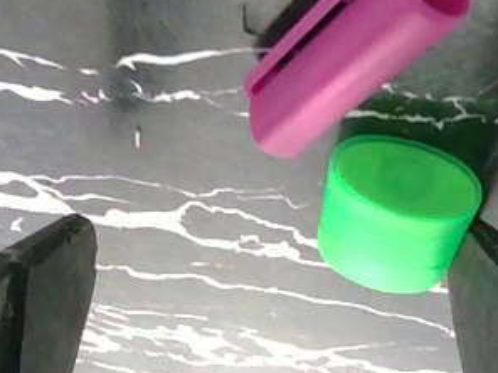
In pixel coordinates where y counts downward from the top row, which of the green cap @ (x=401, y=205) or the magenta cap @ (x=381, y=17) has the smaller y value? the magenta cap
In pixel coordinates where y counts downward from the top row, which of the green cap @ (x=401, y=205) or the magenta cap @ (x=381, y=17) has the larger y value? the green cap
In photo terms, if a rope tied to the green cap @ (x=401, y=205) is pulled leftwards, does the green cap @ (x=401, y=205) move toward the centre or away from the centre? toward the centre
